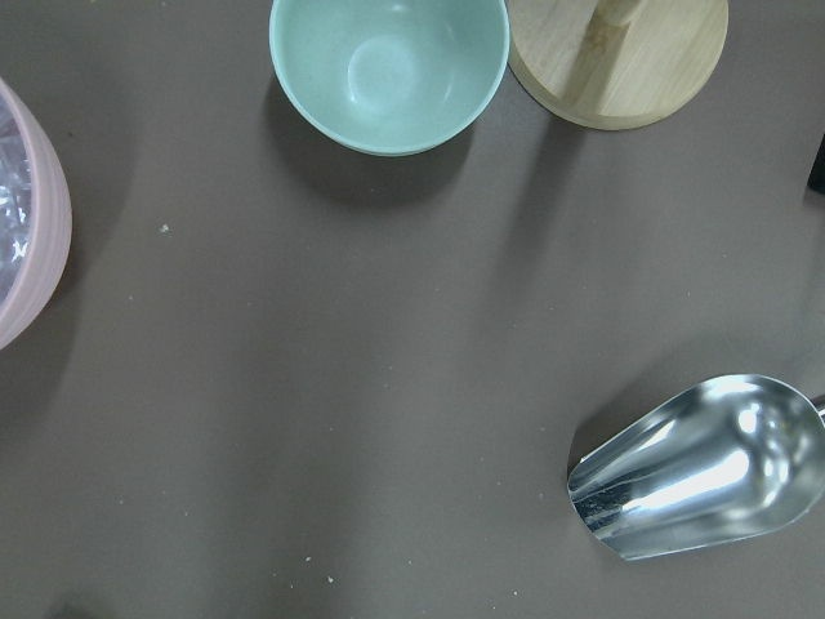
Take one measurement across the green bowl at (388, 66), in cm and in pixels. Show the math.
True size ≈ 12.5 cm
Opposite edges: (276, 78), (502, 78)
Apparent size = 502 − 276 = 226 px
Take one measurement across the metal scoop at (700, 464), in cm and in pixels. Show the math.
True size ≈ 9.6 cm
Opposite edges: (684, 391), (718, 544)
Apparent size = √((718 − 684)² + (544 − 391)²) = 157 px
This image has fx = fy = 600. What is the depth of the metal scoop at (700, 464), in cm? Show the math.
Distance from the camera = focal length × true size ÷ apparent size = 600 × 9.6 ÷ 157 = 36.7 cm
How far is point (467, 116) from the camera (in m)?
0.34
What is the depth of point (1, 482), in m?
0.37
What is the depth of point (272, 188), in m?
0.38
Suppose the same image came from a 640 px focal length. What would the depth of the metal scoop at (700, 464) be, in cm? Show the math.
Distance from the camera = focal length × true size ÷ apparent size = 640 × 9.6 ÷ 157 = 39.1 cm
